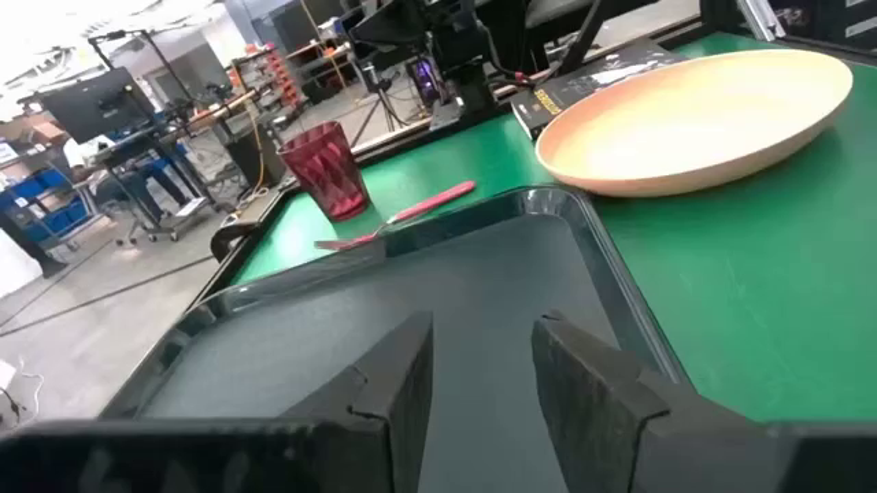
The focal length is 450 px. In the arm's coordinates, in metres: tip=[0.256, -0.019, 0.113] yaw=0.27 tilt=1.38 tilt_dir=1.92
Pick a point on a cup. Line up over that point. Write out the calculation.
Cup: at (315, 152)
Spot straight below the gripper: below the image
Offset right in the image ≈ -0.175 m
Offset up in the image ≈ 0.391 m
Image right, in the arm's axes = (cos(yaw), sin(yaw)) = (cos(0.27), sin(0.27)) = (0.964, 0.267)
Image up, in the arm's axes = (-sin(yaw), cos(yaw)) = (-0.267, 0.964)
Move = offset right * image right + offset up * image up = -0.175 * (0.964, 0.267) + 0.391 * (-0.267, 0.964) = (-0.273, 0.330) m
Target = tip + move = (0.256, -0.019) + (-0.273, 0.330) = (-0.017, 0.311) m
Length of the move = sqrt((-0.273)^2 + 0.330^2) = 0.428 m
Lined up to begin with (within 0.02 m)? 0.428 >= 0.02, so no
